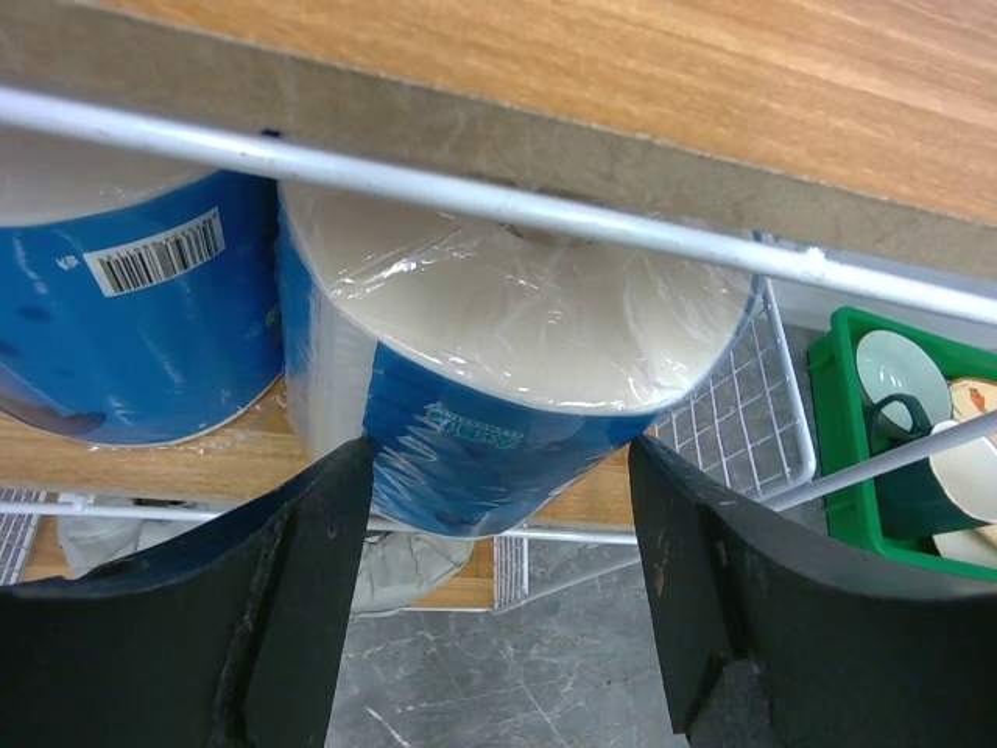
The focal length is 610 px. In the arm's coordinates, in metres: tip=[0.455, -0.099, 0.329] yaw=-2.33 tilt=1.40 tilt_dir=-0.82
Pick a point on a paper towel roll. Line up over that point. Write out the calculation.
Paper towel roll: pixel (500, 357)
Where the gripper would land: (500, 452)
Offset right in the picture ≈ -0.014 m
Offset up in the picture ≈ -0.005 m (measured in the arm's xy plane; from this camera angle, the point appears above the landing spot)
Picture right, in the arm's axes = (cos(yaw), sin(yaw)) = (cos(-2.33), sin(-2.33)) = (-0.688, -0.725)
Picture up, in the arm's axes = (-sin(yaw), cos(yaw)) = (0.725, -0.688)
Move = offset right × picture right + offset up × picture up = -0.014 × (-0.688, -0.725) + (-0.005) × (0.725, -0.688) = (0.006, 0.014) m
Target = tip + move = (0.455, -0.099) + (0.006, 0.014) = (0.461, -0.085) m
Length of the move = √(0.006² + 0.014²) = 0.015 m
Lined up already (within 0.02 m)? 0.015 < 0.02, so yes
